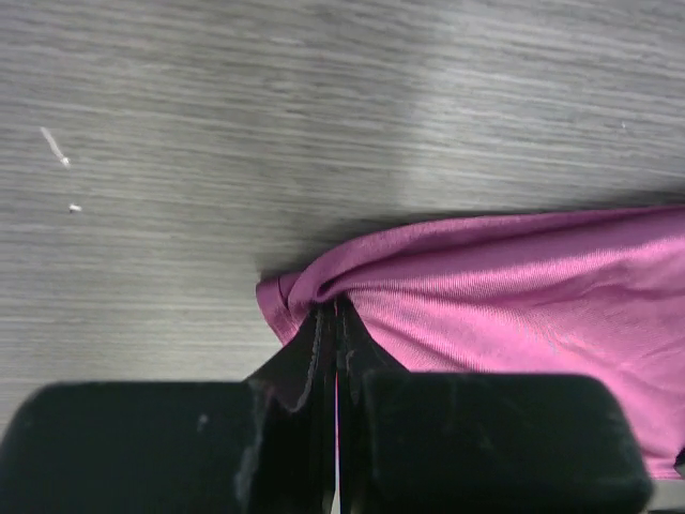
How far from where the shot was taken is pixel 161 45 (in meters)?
0.09

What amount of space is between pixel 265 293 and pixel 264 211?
0.03 meters

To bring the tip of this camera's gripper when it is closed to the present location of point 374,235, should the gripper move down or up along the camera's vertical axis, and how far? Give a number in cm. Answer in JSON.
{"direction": "up", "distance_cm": 2.6}

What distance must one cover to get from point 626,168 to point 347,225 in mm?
87

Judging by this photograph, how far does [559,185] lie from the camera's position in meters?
0.13

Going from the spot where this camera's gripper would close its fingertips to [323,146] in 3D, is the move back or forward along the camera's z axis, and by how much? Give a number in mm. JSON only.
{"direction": "back", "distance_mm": 37}

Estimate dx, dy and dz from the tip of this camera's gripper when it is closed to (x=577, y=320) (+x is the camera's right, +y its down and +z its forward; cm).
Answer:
(9.5, 0.6, 1.5)

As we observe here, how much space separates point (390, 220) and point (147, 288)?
82 millimetres

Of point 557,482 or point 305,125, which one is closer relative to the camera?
point 557,482

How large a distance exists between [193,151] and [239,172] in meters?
0.01

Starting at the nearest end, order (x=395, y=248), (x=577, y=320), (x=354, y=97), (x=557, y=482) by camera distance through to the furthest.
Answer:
(x=557, y=482), (x=354, y=97), (x=395, y=248), (x=577, y=320)

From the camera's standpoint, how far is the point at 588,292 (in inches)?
6.08

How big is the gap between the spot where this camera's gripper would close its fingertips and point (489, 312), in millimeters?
56

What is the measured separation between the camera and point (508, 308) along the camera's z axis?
0.505 feet

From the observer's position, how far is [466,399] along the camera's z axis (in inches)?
1.31

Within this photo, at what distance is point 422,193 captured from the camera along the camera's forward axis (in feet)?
0.41

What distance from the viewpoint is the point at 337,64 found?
0.325 feet

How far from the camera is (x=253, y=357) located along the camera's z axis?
0.17 metres

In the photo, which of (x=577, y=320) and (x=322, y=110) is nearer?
(x=322, y=110)

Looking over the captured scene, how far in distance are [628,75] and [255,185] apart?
10.3 centimetres

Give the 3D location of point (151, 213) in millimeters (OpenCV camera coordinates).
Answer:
(-55, -13, 120)

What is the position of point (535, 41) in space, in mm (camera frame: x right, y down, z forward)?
(46, -52, 100)

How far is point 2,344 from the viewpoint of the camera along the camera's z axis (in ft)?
0.48

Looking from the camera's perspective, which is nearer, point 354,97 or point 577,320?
point 354,97

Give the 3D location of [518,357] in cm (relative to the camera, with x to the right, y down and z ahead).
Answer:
(7.2, 4.0, 17.3)

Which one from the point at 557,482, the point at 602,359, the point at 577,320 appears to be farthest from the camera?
the point at 602,359

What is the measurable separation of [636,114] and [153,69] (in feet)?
0.41
